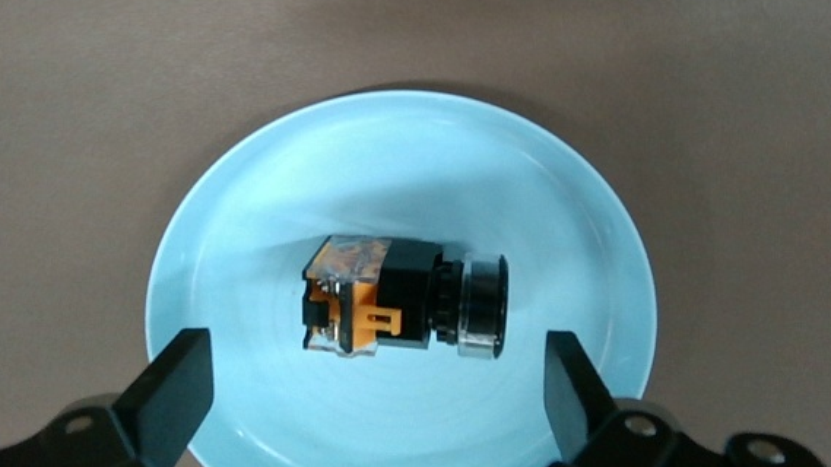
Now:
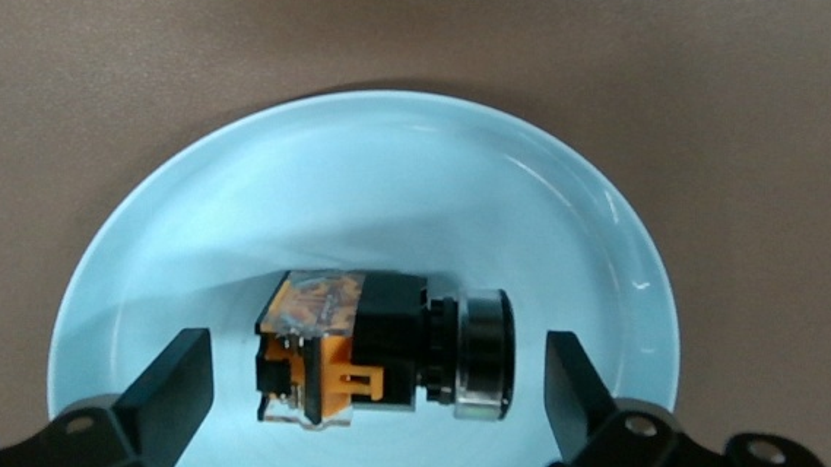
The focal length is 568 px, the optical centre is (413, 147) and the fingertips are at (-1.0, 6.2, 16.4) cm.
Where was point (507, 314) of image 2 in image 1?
[503, 273]
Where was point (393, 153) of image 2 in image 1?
[417, 142]
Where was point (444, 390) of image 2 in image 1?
[450, 332]
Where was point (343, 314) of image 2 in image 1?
[371, 268]
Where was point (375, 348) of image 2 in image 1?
[395, 294]
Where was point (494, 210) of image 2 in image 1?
[500, 191]
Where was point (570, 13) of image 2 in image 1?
[568, 23]
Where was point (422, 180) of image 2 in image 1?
[441, 164]
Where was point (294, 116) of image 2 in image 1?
[337, 109]
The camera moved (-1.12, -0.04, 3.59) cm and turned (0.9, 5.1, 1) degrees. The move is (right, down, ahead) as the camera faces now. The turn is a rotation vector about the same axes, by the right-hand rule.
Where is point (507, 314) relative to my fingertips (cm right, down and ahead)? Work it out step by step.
In image 1: (503, 273)
Lens distortion: small
With the camera's turn undone = (503, 273) rotated by (-0.9, -5.1, -1) degrees = (454, 280)
Shift in x = 454 - 507 = -53 px
Pixels from centre = 454 - 413 = 41 px
Depth = (focal length · move right - pixels from centre · move ahead) / shift = (568 · (-1.12) - 41 · 3.59) / (-53) = (-636.16 - 147.19) / (-53) = -783.35 / (-53) = 14.8 cm
Right of the camera = (x - centre x) · depth / focal length = (507 - 413) · 14.8 / 568 = 2.4 cm
Down from the camera = (y - centre y) · depth / focal length = (314 - 147) · 14.8 / 568 = 4.4 cm
Offset = (right, down, depth) - fingertips = (2.4, 4.4, 14.8) - (-1.0, 6.2, 16.4) = (3.4, -1.8, -1.6) cm
Would the fingertips close on that exact spot? no
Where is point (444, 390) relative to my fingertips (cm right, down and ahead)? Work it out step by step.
In image 1: (450, 332)
Lens distortion: small
With the camera's turn undone = (450, 332) rotated by (-0.9, -5.1, -1) degrees = (403, 341)
Shift in y = 341 - 390 = -49 px
Pixels from centre = 341 - 147 = 194 px
Depth = (focal length · move down - pixels from centre · move ahead) / shift = (568 · (-0.04) - 194 · 3.59) / (-49) = (-22.72 - 696.46) / (-49) = -719.18 / (-49) = 14.7 cm
Right of the camera = (x - centre x) · depth / focal length = (444 - 413) · 14.7 / 568 = 0.8 cm
Down from the camera = (y - centre y) · depth / focal length = (390 - 147) · 14.7 / 568 = 6.3 cm
Offset = (right, down, depth) - fingertips = (0.8, 6.3, 14.7) - (-1.0, 6.2, 16.4) = (1.8, 0.1, -1.7) cm
Would the fingertips close on that exact spot? yes
